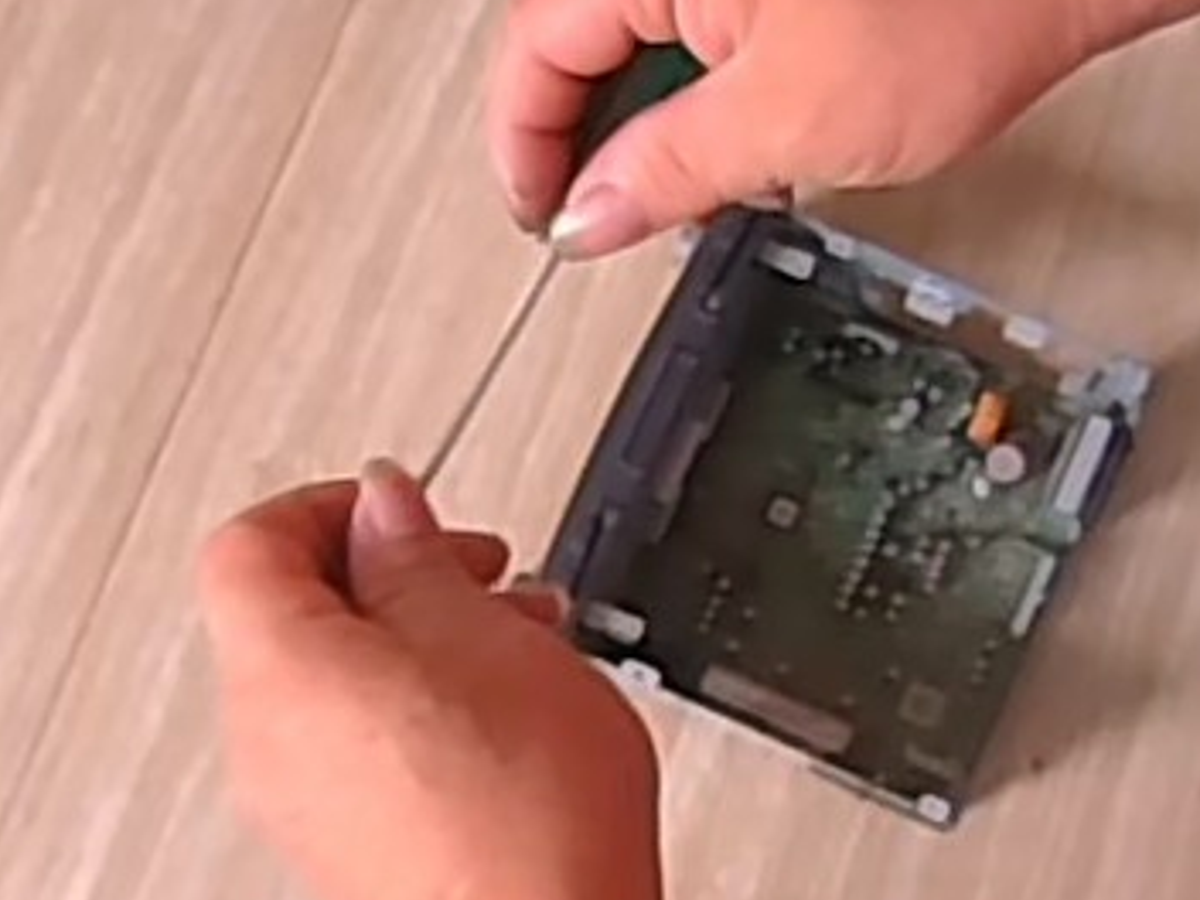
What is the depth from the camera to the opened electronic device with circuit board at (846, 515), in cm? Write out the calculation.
Opposite edges: (944, 275), (735, 725)
Actual span parallel to the image plane ≈ 18.9 cm
Apparent span = √((944 - 735)² + (725 - 275)²) = 496 px
Focal length ≈ 2020 px
Depth = focal length · actual span / apparent span = 2020 · 18.9 / 496 = 77.0 cm
